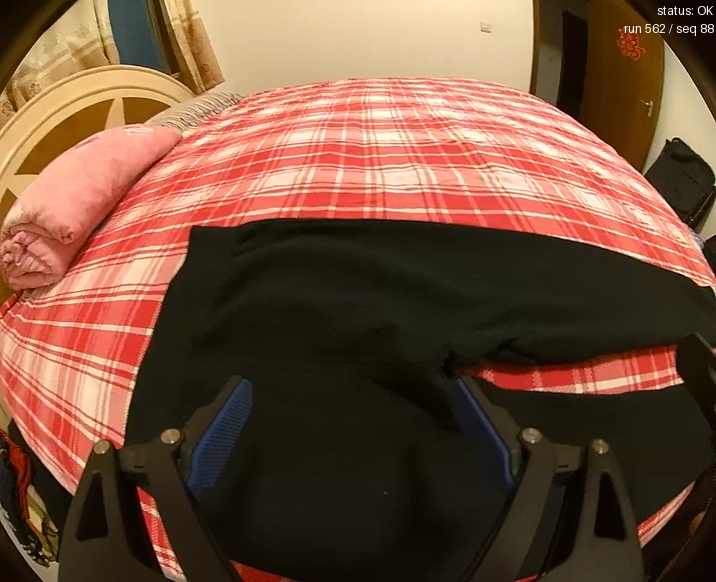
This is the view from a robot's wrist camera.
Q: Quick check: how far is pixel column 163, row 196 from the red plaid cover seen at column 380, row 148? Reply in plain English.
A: 40.4 cm
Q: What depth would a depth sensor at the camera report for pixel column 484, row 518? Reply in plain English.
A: Approximately 10.4 cm.
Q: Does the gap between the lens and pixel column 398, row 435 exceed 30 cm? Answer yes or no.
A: no
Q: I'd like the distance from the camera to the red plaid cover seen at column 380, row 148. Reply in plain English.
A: It's 39.6 cm away.
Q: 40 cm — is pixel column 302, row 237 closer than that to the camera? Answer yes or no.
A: yes
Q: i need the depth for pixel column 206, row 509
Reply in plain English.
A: The camera is 11.9 cm from pixel column 206, row 509.
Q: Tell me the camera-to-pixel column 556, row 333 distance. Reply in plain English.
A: The camera is 16.4 cm from pixel column 556, row 333.
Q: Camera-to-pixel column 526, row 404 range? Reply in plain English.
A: 14.5 cm, roughly.
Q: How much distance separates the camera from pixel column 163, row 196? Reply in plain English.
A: 39.8 cm from the camera.
